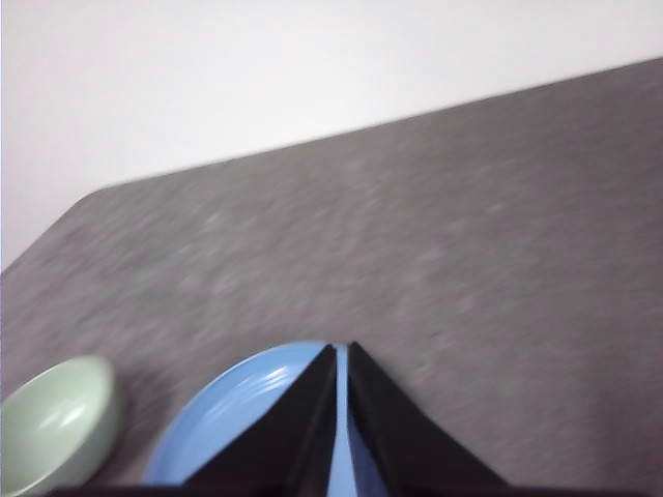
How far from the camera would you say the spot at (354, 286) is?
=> About 469 millimetres from the camera.
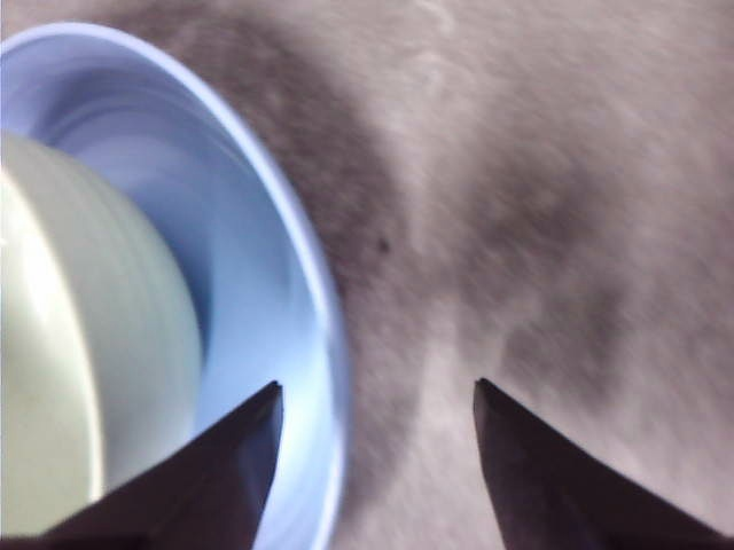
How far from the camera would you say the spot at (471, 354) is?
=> About 132 millimetres from the camera.
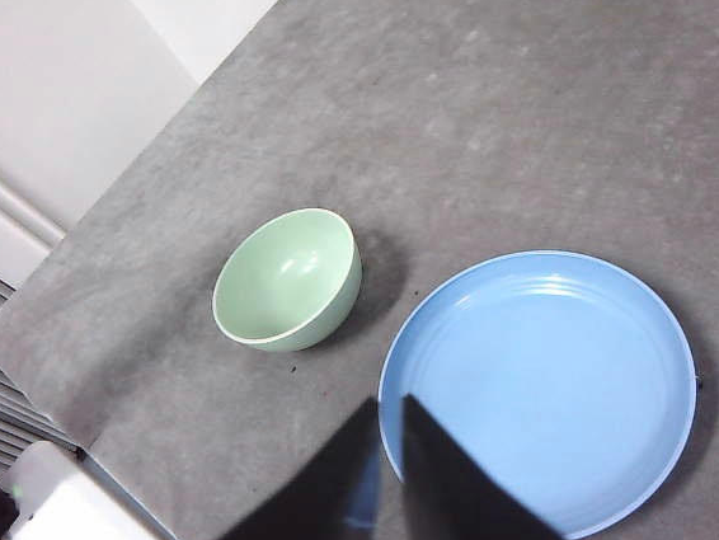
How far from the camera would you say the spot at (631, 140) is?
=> About 460 millimetres from the camera.
